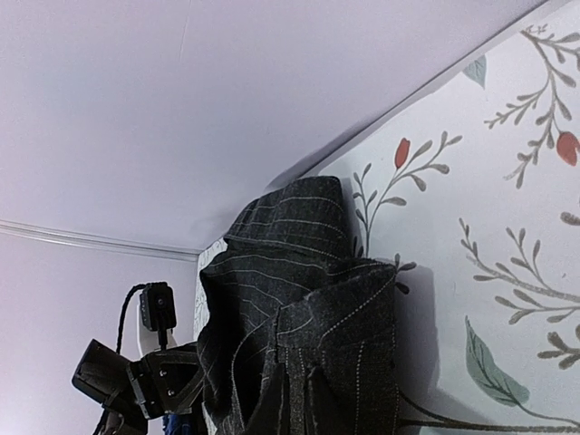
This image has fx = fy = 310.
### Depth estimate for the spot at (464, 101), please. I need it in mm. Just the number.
80

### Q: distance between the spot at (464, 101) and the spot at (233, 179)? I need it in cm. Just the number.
20

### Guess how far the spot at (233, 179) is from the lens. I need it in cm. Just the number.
25

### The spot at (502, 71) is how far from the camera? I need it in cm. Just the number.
7

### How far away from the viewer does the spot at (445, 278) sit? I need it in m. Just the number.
0.08

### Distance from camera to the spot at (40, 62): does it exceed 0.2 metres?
No

